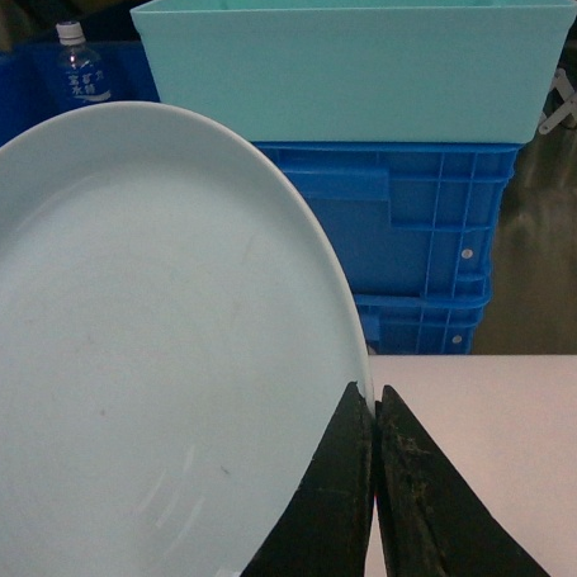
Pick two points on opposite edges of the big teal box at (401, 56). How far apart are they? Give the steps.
True size ≈ 30.3 cm
Endpoints: (147, 55), (558, 58)
Size in pixels = sqrt((558 - 147)^2 + (58 - 55)^2) = 411 px
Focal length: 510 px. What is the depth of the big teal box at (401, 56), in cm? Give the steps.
Distance = focal length * true size / size in pixels = 510 * 30.3 / 411 = 37.6 cm
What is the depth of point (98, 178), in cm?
15.2
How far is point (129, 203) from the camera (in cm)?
14.8
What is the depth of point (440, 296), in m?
0.496
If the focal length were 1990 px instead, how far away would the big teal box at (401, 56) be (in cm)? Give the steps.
Distance = focal length * true size / size in pixels = 1990 * 30.3 / 411 = 146.7 cm
